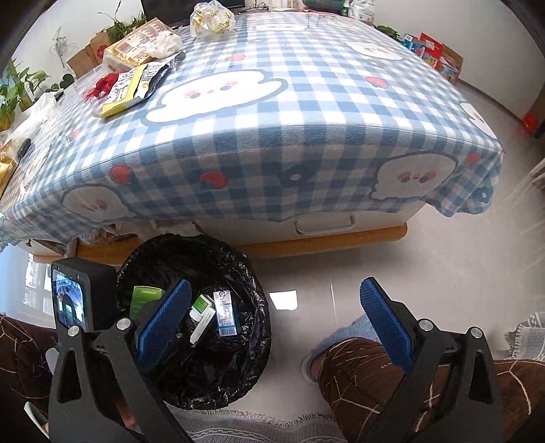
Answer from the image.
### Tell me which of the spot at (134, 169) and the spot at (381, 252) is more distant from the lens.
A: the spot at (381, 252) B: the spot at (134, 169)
A: the spot at (381, 252)

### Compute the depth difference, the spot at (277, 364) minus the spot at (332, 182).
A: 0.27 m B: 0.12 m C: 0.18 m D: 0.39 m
A: 0.27 m

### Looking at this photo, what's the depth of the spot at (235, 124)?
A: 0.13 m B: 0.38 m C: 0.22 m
A: 0.13 m

